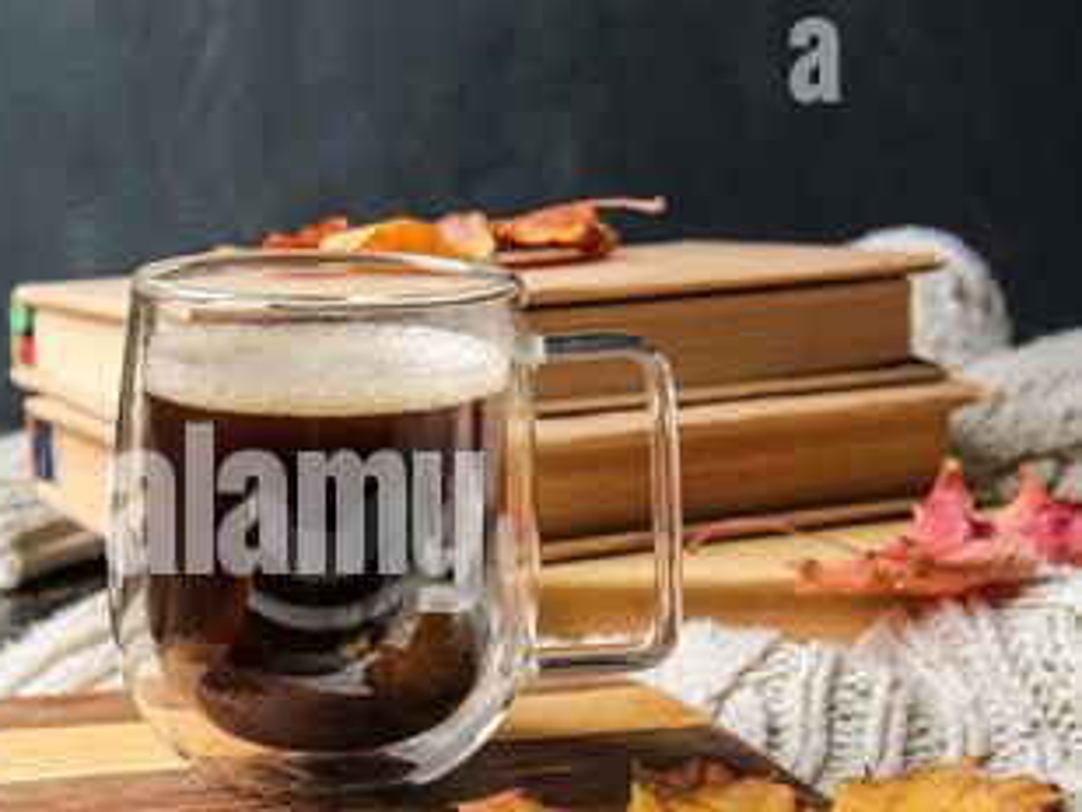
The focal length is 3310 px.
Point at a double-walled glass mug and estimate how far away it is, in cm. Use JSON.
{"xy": [348, 512], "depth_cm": 64.2}
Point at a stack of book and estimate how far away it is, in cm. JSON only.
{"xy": [733, 362], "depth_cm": 89.1}
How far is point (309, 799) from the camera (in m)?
0.67
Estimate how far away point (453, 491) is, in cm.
65.1
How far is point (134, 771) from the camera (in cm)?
68.0
